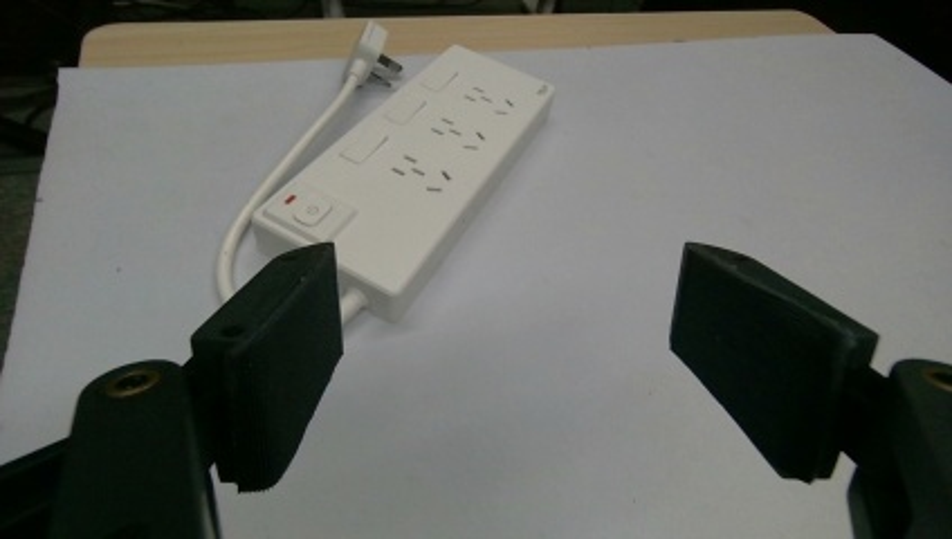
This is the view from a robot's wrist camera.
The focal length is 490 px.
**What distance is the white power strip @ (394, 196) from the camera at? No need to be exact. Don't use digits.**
ten inches

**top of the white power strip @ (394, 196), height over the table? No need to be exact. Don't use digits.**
one inch

